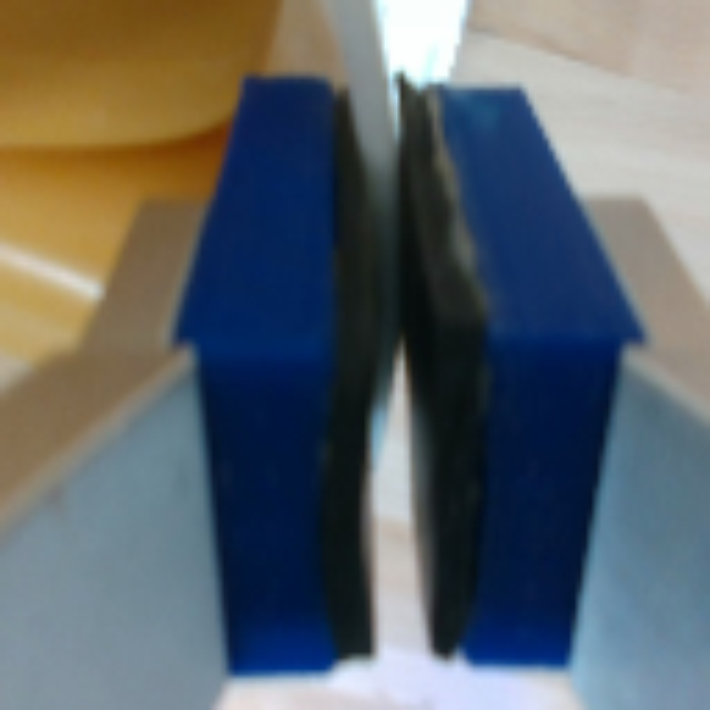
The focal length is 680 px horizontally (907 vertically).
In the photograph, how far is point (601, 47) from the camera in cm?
23.3

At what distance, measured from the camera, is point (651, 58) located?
229 mm

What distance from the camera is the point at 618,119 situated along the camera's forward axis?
238mm

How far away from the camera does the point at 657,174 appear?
24.3cm

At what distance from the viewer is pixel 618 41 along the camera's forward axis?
23.1 cm

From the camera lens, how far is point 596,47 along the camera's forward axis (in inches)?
9.19
